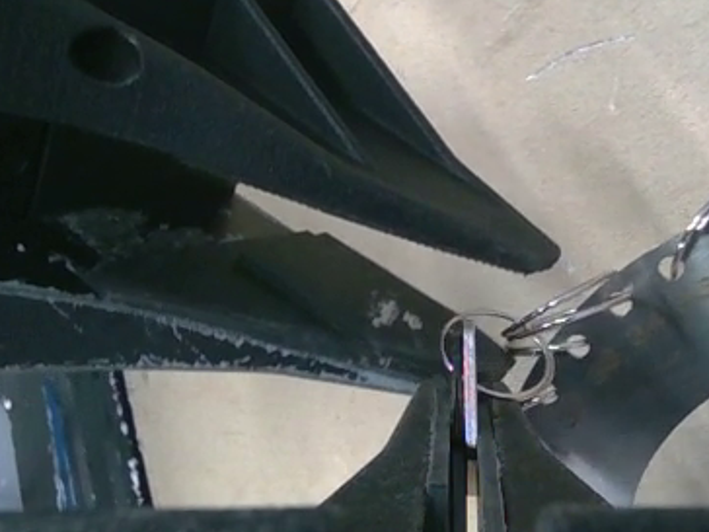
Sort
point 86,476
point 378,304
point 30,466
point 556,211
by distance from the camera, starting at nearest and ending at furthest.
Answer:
point 378,304, point 556,211, point 86,476, point 30,466

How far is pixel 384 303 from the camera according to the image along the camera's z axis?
170mm

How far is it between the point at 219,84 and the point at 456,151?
0.14 m

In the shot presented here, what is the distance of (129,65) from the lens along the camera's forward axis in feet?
0.41

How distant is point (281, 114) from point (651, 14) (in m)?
0.11

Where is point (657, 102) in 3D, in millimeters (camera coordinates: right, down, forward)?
(76, -41, 204)

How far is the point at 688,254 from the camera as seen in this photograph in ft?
0.45

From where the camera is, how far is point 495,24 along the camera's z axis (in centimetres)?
24.8

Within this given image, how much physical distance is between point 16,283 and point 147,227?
0.03 m

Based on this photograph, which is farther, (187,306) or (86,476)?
(86,476)

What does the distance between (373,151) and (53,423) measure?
1.161 ft

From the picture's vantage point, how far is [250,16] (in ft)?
0.51

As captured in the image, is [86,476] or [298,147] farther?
[86,476]

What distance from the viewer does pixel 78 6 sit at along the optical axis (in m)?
0.12

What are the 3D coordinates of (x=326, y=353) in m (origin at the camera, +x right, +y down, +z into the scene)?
(-0.004, 0.015, 0.153)

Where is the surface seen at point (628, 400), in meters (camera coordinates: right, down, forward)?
(0.048, 0.024, 0.145)

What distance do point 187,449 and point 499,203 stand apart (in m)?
0.25

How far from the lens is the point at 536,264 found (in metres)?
0.14

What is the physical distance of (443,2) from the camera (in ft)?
0.87

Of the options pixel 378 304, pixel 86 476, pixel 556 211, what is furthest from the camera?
pixel 86 476

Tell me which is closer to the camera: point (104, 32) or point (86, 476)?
point (104, 32)

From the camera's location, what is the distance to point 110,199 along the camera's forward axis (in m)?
0.16

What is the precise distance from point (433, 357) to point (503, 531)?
0.08 m
